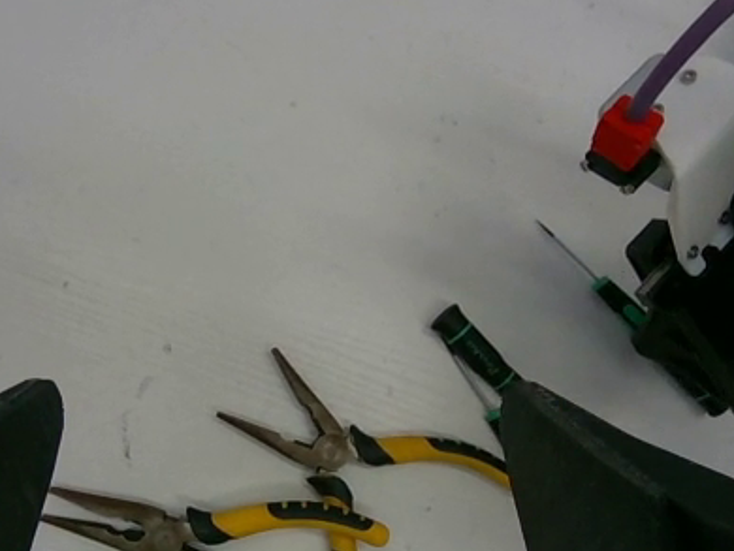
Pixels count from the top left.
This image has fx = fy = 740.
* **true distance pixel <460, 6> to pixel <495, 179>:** 11.2 cm
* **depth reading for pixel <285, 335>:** 38.0 cm
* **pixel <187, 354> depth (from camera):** 36.6 cm
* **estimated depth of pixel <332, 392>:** 37.8 cm
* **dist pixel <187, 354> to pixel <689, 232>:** 23.4 cm
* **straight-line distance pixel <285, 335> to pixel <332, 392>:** 3.8 cm
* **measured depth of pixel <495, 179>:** 43.1 cm
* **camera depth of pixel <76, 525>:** 33.1 cm
